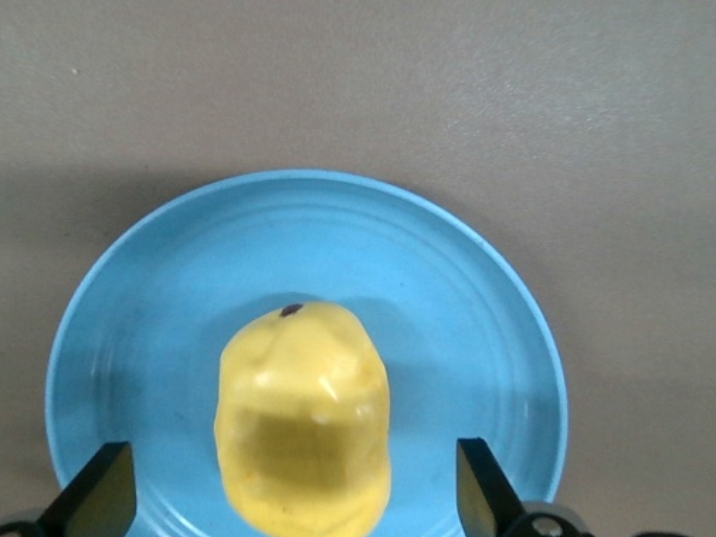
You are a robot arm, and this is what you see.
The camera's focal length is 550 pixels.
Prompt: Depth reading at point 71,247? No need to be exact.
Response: ~0.21 metres

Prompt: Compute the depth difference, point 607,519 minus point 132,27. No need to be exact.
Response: ~0.04 metres

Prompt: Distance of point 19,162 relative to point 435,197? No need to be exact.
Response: ~0.16 metres

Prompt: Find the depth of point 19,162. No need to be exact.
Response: ~0.21 metres

